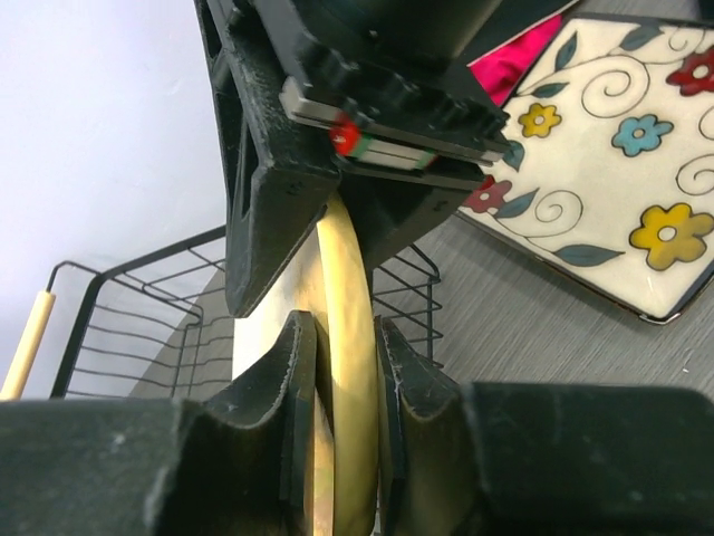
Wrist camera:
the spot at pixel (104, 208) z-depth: 53 centimeters
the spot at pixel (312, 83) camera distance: 10 centimeters
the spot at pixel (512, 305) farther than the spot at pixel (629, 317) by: 6 centimeters
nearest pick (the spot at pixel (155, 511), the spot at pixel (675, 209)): The spot at pixel (155, 511)
